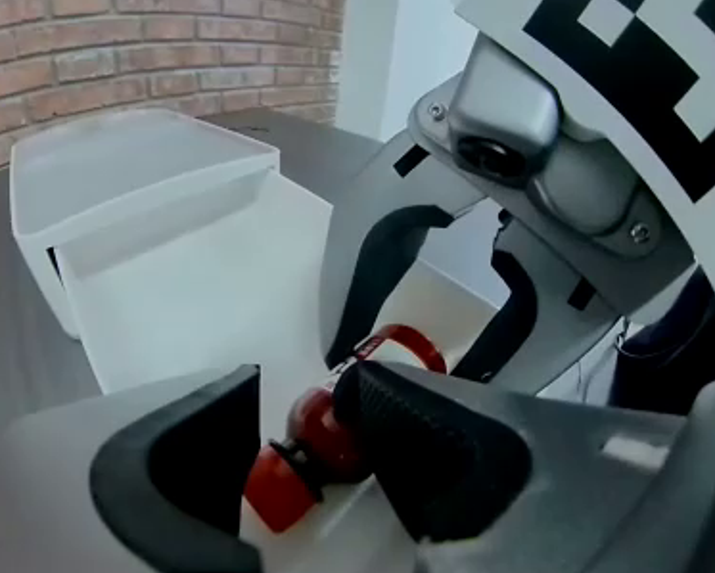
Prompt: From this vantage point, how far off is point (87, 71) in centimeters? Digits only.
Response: 28.9

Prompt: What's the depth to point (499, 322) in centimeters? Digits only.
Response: 13.0

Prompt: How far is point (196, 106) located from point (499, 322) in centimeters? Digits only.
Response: 72.8

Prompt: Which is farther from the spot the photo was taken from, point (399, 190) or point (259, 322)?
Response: point (259, 322)

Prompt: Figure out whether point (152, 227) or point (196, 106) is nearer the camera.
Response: point (152, 227)

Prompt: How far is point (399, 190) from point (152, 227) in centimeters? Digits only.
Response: 17.1

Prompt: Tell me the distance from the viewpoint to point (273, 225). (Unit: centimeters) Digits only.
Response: 24.0

